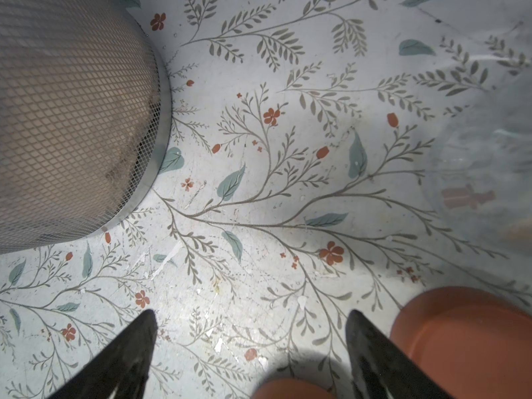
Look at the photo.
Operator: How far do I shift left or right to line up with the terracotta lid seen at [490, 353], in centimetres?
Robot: right 12.7 cm
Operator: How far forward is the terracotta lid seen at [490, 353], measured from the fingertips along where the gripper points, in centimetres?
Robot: 1.0 cm
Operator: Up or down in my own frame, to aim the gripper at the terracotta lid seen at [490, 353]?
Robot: down
